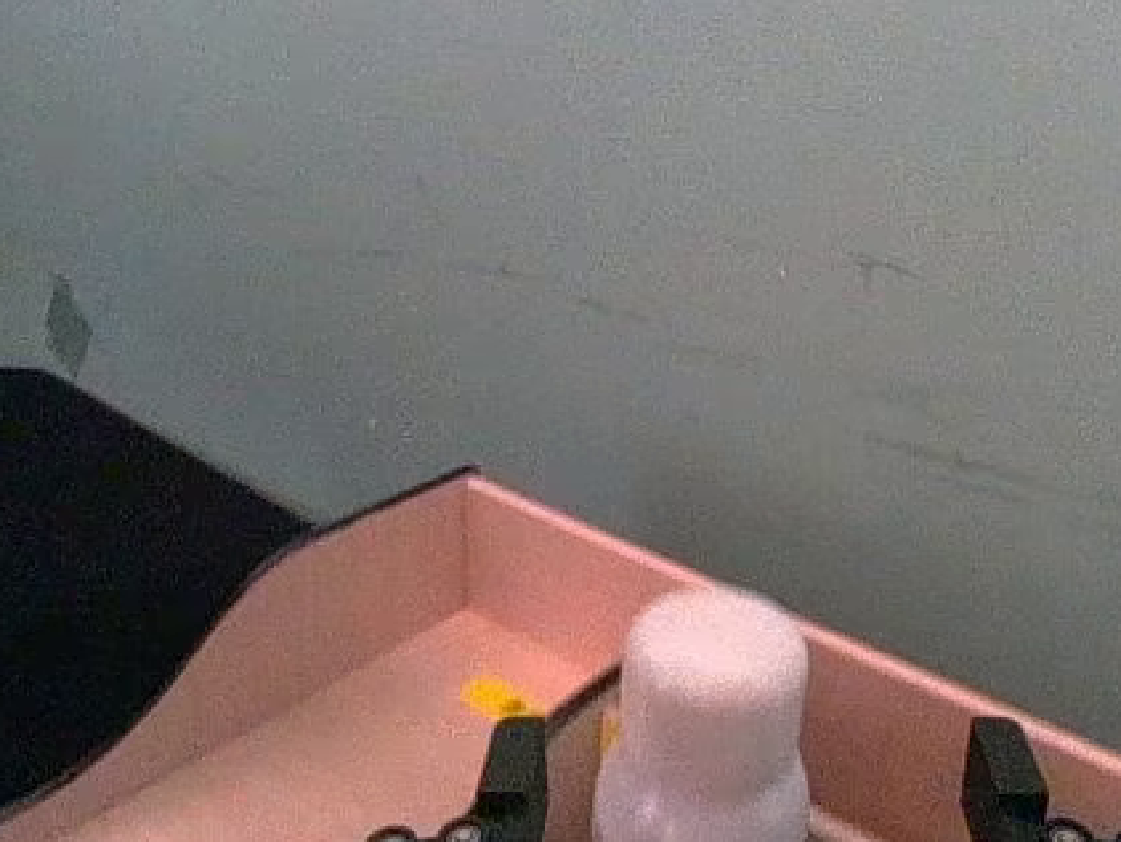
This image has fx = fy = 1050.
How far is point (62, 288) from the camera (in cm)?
72.0
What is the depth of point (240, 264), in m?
0.575
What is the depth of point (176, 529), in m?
0.584
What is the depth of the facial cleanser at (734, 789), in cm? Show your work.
Actual span ~ 4.2 cm
Edge pixels: (597, 785), (809, 792)
Span in the image = sqrt((809 - 597)**2 + (792 - 785)**2) = 212 px
Depth = focal length * actual span / span in the image = 1050 * 4.2 / 212 = 20.8 cm
